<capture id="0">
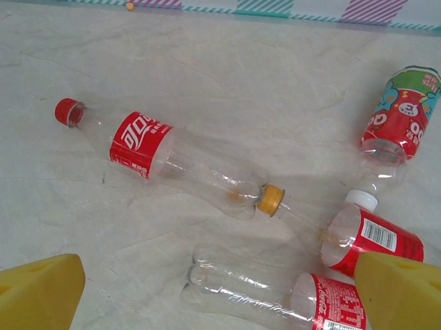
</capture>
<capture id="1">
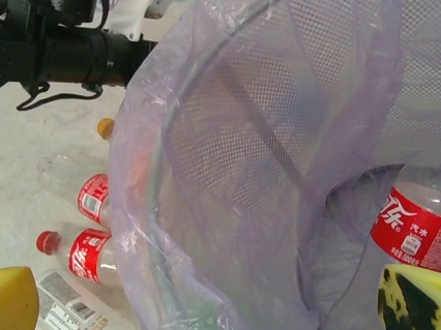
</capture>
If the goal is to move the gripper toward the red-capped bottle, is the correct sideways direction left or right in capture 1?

right

